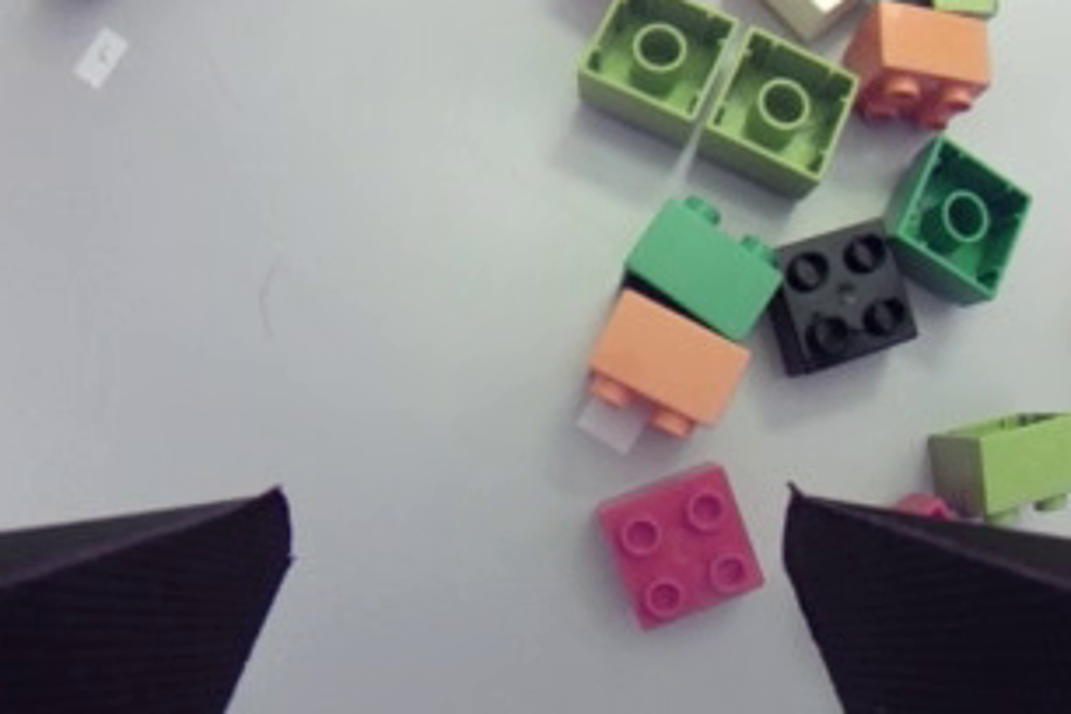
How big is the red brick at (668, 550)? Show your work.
Actual span ≈ 3.1 cm
Edge pixels: (617, 570), (741, 523)
Span in the image = √((741 − 617)² + (570 − 523)²) = 133 px
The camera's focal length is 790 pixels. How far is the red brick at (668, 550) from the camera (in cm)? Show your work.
Depth = focal length × actual span / span in the image = 790 × 3.1 / 133 = 18.4 cm
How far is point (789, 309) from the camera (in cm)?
18.3
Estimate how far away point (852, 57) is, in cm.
19.7
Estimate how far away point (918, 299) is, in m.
0.199
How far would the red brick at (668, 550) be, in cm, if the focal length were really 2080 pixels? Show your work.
Depth = focal length × actual span / span in the image = 2080 × 3.1 / 133 = 48.5 cm
